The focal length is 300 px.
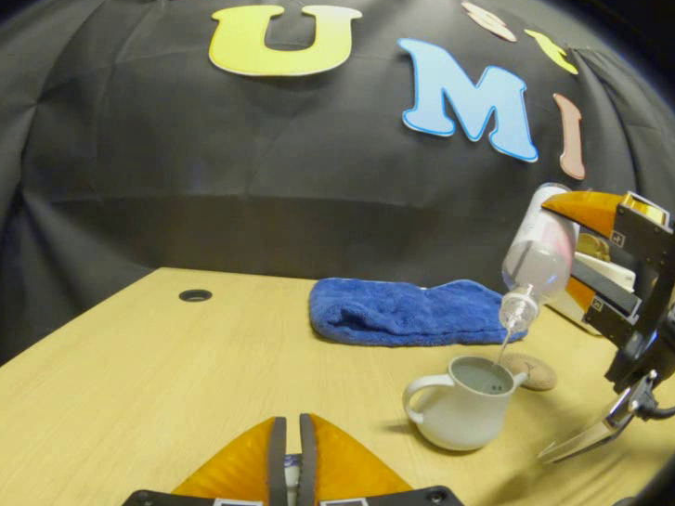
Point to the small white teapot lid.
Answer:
(291, 474)

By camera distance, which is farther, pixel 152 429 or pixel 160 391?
pixel 160 391

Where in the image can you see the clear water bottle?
(536, 256)

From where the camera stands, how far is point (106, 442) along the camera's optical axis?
0.418 feet

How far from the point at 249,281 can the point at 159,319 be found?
0.23m

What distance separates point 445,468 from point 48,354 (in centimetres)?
43.8

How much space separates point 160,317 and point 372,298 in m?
0.32

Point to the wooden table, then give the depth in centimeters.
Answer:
[113,386], 19.5 centimeters

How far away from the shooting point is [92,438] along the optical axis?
12.4 centimetres

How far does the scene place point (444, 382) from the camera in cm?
19.8

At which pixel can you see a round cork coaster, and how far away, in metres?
(536, 370), 0.318 metres

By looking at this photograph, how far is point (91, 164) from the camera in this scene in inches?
17.45

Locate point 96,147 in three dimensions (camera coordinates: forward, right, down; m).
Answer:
(0.436, -0.485, -0.282)

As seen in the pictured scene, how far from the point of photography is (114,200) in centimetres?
48.6

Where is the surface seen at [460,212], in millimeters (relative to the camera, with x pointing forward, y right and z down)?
(638, 282, -112)

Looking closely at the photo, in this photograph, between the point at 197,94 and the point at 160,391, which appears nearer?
the point at 160,391

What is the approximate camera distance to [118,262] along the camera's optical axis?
20.79 inches

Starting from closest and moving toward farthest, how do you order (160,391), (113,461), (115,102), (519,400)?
(113,461) < (160,391) < (519,400) < (115,102)

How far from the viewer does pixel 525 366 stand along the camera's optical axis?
1.083ft

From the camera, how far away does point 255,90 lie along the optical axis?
0.51 meters

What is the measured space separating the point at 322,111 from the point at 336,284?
0.40 meters

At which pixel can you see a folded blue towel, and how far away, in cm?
[407,311], 42.5 cm
